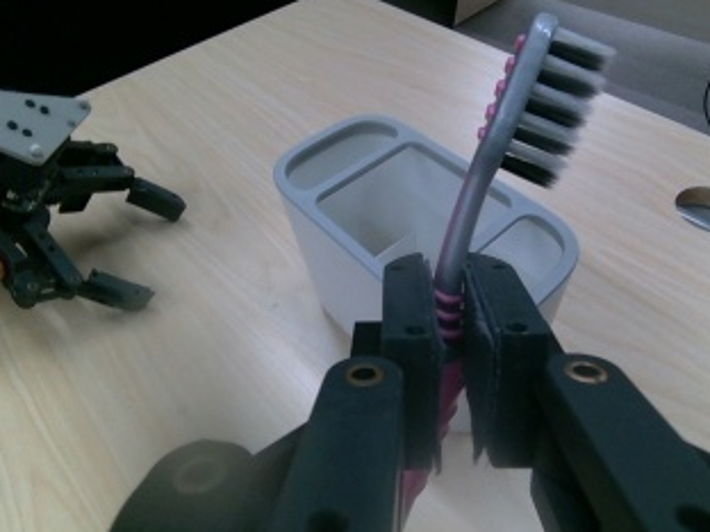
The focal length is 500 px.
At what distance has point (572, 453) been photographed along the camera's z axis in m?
0.059

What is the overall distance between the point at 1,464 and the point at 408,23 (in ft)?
1.842

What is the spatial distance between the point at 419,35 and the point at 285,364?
16.94 inches

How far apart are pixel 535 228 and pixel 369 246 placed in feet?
0.446

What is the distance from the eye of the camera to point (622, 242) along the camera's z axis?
1.107 feet

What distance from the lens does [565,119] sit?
9.2 cm

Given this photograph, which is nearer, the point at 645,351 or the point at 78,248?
the point at 645,351

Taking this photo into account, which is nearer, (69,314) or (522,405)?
(522,405)

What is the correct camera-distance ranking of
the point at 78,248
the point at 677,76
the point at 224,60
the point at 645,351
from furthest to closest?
1. the point at 677,76
2. the point at 224,60
3. the point at 78,248
4. the point at 645,351

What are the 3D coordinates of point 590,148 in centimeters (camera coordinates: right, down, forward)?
(20.1, -10.0, 40.5)

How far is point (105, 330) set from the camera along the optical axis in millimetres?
349

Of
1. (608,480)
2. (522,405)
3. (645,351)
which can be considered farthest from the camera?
(645,351)

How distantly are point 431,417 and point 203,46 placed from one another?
0.631m

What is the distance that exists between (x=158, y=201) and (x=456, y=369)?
344 millimetres

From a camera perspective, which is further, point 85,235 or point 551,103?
point 85,235

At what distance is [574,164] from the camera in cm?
39.5

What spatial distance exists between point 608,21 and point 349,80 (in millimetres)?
1425

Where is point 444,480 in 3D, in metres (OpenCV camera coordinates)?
(0.047, 0.112, 0.255)

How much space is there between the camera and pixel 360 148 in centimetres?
28.4

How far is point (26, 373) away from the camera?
0.334 meters

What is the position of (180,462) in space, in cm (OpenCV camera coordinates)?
(-2.0, 2.3, 5.9)

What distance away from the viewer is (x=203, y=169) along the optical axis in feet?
1.484

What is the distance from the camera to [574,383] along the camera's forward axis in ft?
0.213
